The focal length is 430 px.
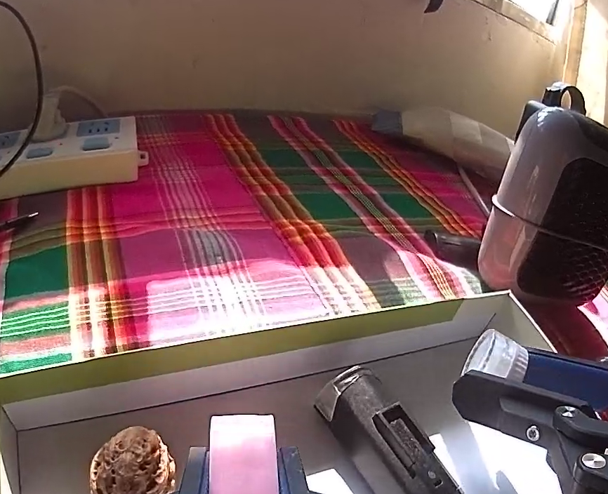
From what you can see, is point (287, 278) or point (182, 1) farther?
point (182, 1)

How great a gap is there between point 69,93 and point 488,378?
0.36 metres

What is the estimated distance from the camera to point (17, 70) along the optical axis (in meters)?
0.32

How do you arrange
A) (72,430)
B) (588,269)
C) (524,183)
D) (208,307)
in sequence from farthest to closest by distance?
(588,269)
(524,183)
(208,307)
(72,430)

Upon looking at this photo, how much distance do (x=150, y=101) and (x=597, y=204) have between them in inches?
15.39

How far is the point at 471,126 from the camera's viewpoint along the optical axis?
1.406 ft

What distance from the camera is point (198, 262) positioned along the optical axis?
230mm

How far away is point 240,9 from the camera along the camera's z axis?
0.38m

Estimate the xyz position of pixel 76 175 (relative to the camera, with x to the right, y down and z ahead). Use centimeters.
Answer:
(-15.3, -5.7, 27.0)

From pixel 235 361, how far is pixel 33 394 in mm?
76

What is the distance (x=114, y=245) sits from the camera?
22.8 cm

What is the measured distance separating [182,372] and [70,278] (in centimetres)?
9.9

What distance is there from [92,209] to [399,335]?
0.658ft

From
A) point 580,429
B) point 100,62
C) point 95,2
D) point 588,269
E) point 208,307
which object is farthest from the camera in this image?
point 100,62

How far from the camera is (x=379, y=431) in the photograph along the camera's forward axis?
5.71 inches

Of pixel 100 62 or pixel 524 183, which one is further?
pixel 100 62

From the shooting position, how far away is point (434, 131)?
0.44m

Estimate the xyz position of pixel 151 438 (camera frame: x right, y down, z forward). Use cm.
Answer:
(-4.8, 5.9, 11.9)

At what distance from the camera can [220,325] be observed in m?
0.20

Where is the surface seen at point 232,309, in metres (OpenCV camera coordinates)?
(-0.035, 0.031, 0.208)

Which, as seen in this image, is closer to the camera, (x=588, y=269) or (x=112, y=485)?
(x=112, y=485)

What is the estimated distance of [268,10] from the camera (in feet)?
1.29

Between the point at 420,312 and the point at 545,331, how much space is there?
0.13 meters
